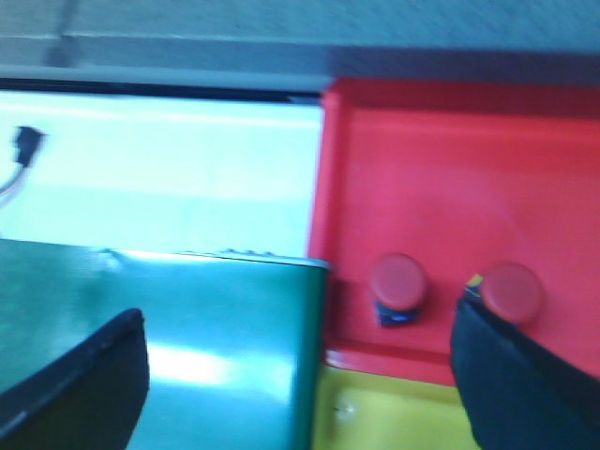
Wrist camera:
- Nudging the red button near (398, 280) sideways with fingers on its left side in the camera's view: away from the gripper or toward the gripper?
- Away from the gripper
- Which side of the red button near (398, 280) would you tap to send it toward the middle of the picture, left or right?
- Right
